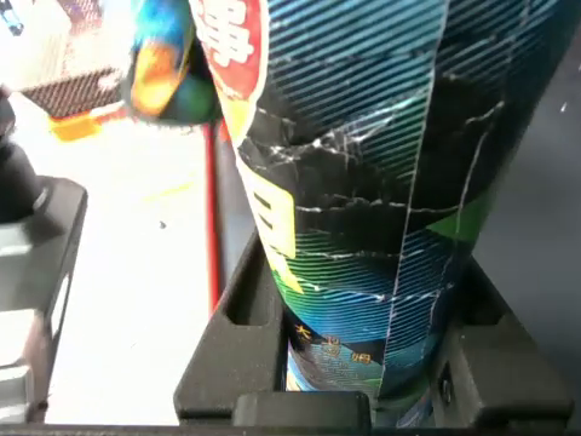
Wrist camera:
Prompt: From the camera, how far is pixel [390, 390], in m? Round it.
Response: 0.09

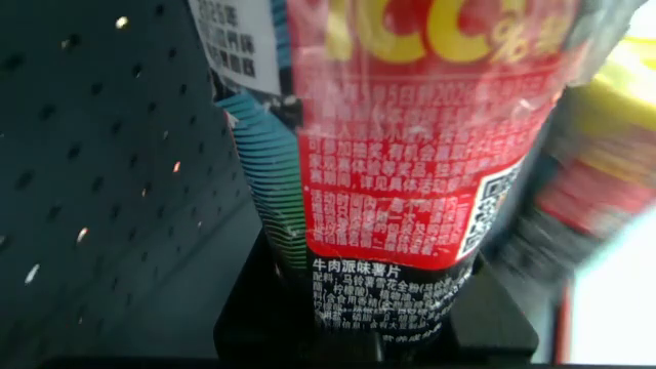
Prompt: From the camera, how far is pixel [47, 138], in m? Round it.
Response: 0.13

